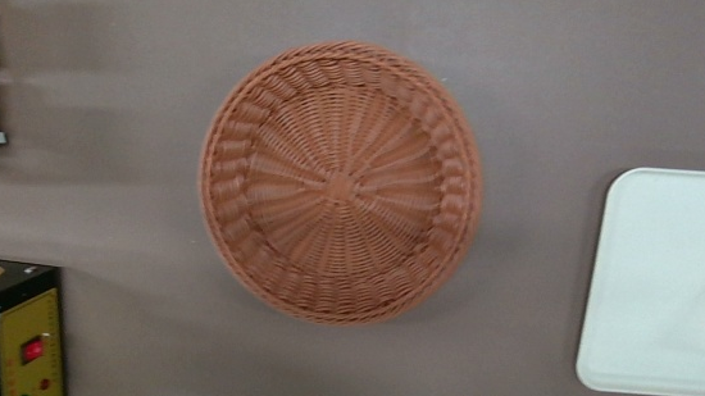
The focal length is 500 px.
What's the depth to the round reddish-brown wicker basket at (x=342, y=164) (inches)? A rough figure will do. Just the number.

22

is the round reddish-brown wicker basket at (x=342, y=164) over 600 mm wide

No

